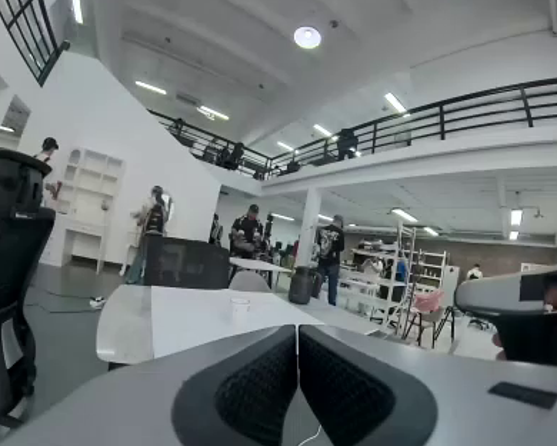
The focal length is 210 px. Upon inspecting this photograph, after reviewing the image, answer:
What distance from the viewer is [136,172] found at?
3.29 metres

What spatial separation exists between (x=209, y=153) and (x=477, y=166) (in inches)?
217.29

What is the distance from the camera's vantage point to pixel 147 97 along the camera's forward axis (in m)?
5.19

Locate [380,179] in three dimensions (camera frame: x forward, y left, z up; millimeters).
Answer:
(3032, -1548, 671)

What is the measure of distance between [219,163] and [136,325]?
548.8 centimetres

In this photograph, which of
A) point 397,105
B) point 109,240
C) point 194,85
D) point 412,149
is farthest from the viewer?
point 194,85

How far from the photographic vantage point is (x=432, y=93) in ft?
9.93

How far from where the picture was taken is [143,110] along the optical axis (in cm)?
325.3

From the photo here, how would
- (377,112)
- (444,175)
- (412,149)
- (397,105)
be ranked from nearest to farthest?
(444,175) → (412,149) → (397,105) → (377,112)

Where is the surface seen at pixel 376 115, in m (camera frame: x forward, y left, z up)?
(4.806, -2.447, 2.765)

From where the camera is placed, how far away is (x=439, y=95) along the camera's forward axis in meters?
2.91

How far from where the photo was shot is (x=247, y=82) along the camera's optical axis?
5.35 meters

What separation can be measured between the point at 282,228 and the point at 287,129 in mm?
2979

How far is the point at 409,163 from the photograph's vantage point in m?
2.65

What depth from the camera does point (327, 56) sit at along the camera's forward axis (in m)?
4.28

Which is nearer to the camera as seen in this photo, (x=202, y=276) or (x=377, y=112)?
(x=202, y=276)

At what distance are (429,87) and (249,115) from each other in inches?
201.95

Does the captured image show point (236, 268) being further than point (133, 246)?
No

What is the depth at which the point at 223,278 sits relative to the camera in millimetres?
1200

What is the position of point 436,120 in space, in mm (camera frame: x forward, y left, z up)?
(2573, -2343, 1554)

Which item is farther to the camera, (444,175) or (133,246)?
(133,246)

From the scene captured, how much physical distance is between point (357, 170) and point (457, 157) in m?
1.60

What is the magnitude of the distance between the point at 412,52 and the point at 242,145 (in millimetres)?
4634
